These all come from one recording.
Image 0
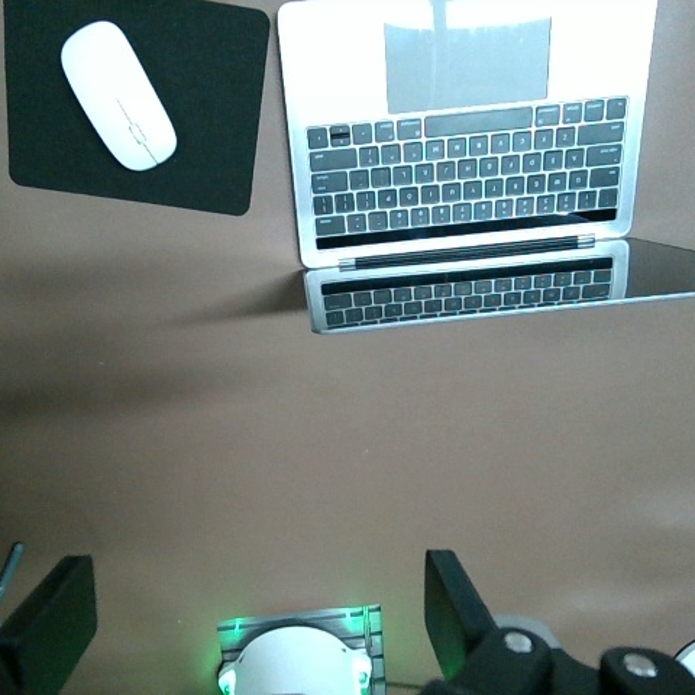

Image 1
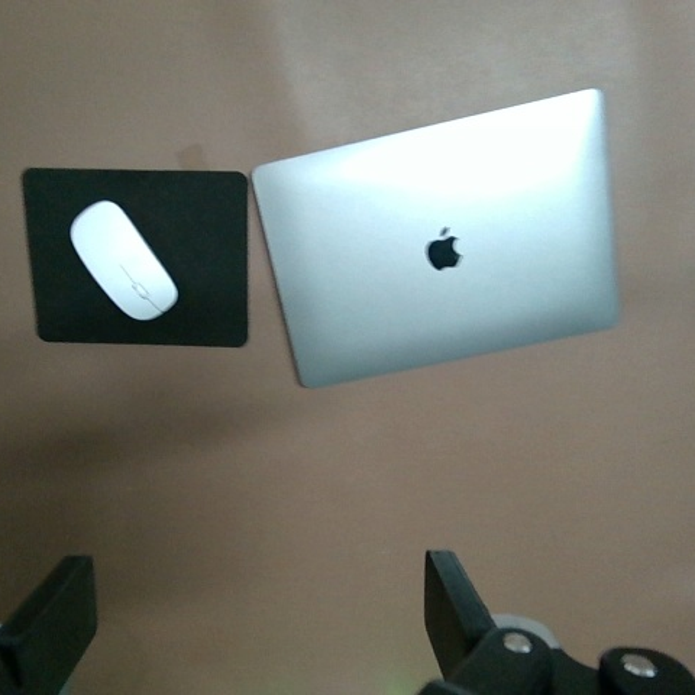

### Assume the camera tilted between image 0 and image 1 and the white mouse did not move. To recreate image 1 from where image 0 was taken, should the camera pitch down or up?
up

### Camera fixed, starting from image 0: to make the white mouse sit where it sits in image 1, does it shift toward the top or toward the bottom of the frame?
toward the bottom

